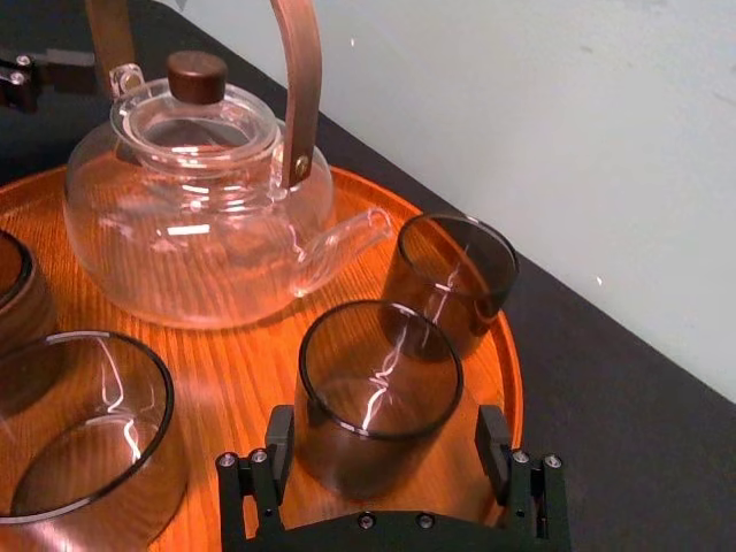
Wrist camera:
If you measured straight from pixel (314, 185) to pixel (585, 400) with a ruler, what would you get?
199mm

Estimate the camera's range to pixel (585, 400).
266mm

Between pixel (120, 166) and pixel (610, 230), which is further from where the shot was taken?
pixel (610, 230)

